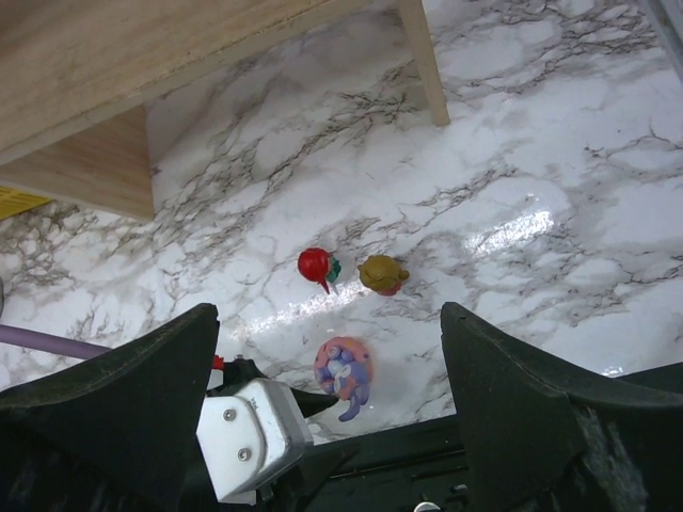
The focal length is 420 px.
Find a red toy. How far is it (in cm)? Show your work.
Pixel: (318, 266)
Edges: (310, 280), (328, 253)
Size in the image = √((328 - 310)² + (280 - 253)²) = 32 px
Real size ≈ 3.2 cm
Distance = focal length × real size / size in the image = 420 × 3.2 / 32 = 42.0 cm
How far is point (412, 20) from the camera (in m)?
0.27
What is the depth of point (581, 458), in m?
0.06
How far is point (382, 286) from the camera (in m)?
0.39
